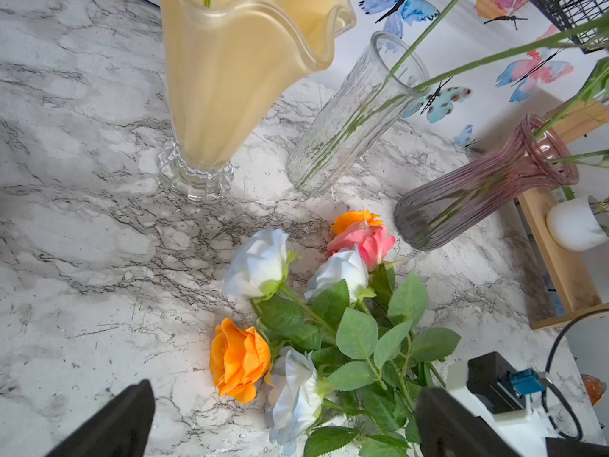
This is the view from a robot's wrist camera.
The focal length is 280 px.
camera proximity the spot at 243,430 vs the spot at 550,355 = spot at 243,430
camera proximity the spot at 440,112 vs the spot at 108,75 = spot at 108,75
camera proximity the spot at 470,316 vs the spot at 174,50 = spot at 174,50
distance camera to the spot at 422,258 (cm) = 49.8
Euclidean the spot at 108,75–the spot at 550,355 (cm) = 78.9
